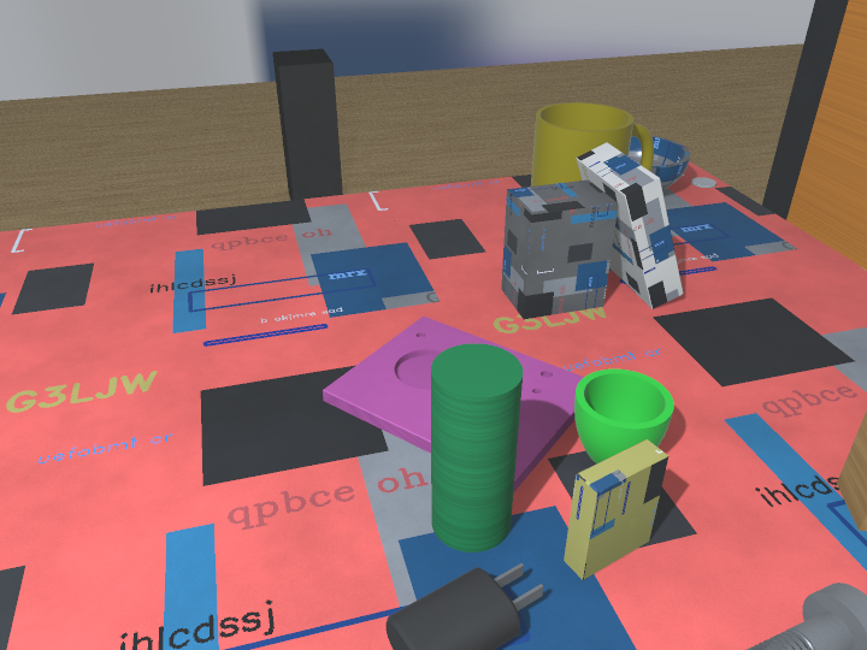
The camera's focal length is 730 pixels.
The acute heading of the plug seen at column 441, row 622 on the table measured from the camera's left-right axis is 34°.
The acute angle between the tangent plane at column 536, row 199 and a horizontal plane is 0°.
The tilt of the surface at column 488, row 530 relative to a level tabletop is 90°.
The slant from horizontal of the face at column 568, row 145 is 90°.
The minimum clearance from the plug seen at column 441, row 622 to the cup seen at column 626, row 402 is 8 centimeters.
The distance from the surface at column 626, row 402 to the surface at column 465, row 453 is 13 centimeters.
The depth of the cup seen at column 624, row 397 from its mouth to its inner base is 3 centimeters.
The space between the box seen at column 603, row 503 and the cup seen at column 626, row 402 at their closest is 3 centimeters.
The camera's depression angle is 33°.
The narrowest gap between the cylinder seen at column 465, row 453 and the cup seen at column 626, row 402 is 5 centimeters.
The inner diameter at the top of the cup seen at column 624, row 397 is 4 centimeters.
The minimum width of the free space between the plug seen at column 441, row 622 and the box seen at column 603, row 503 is 2 centimeters.
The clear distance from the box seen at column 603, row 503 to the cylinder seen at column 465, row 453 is 3 centimeters.
